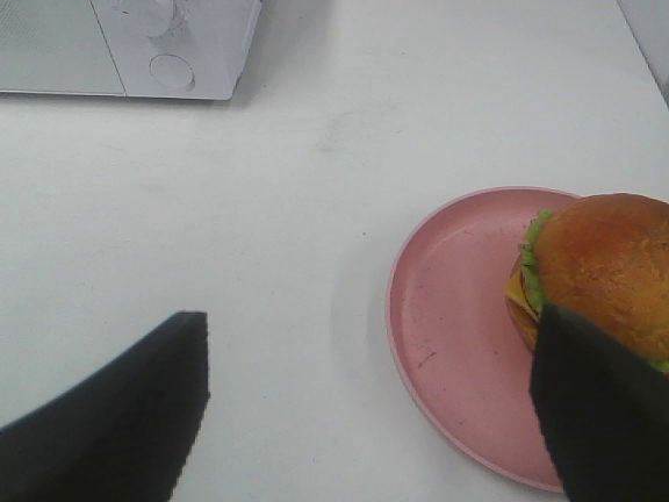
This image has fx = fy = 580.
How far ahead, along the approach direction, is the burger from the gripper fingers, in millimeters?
Roughly 169 mm.
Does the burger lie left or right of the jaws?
Right, judging by the image.
